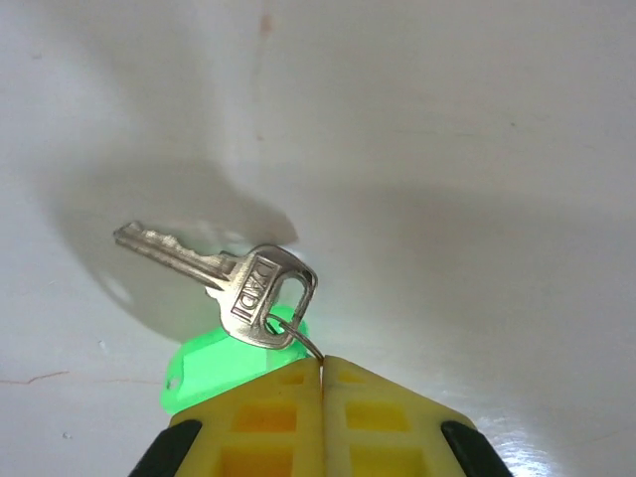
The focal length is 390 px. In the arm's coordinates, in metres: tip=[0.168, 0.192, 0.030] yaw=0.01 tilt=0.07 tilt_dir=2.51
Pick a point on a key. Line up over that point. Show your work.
Key: at (245, 282)
Going straight down, the gripper lands at: (324, 328)
Error right in the picture ≈ -0.021 m
Error up in the picture ≈ 0.017 m
Picture right, in the arm's axes = (cos(yaw), sin(yaw)) = (cos(0.01), sin(0.01)) = (1.000, 0.010)
Picture up, in the arm's axes = (-sin(yaw), cos(yaw)) = (-0.010, 1.000)
Move = error right × picture right + error up × picture up = -0.021 × (1.000, 0.010) + 0.017 × (-0.010, 1.000) = (-0.021, 0.017) m
Target = tip + move = (0.168, 0.192) + (-0.021, 0.017) = (0.147, 0.209) m
Length of the move = √((-0.021)² + 0.017²) = 0.027 m
Lined up before moving (within 0.02 m)? 0.027 ≥ 0.02, so no
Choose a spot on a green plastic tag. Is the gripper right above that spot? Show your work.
Green plastic tag: at (213, 363)
Going straight down, the gripper lands at: (324, 328)
Error right in the picture ≈ -0.031 m
Error up in the picture ≈ -0.009 m
Picture right, in the arm's axes = (cos(yaw), sin(yaw)) = (cos(0.01), sin(0.01)) = (1.000, 0.010)
Picture up, in the arm's axes = (-sin(yaw), cos(yaw)) = (-0.010, 1.000)
Move = error right × picture right + error up × picture up = -0.031 × (1.000, 0.010) + (-0.009) × (-0.010, 1.000) = (-0.031, -0.009) m
Target = tip + move = (0.168, 0.192) + (-0.031, -0.009) = (0.137, 0.183) m
Length of the move = √((-0.031)² + (-0.009)²) = 0.032 m
Lined up (within 0.02 m)? 0.032 ≥ 0.02, so no
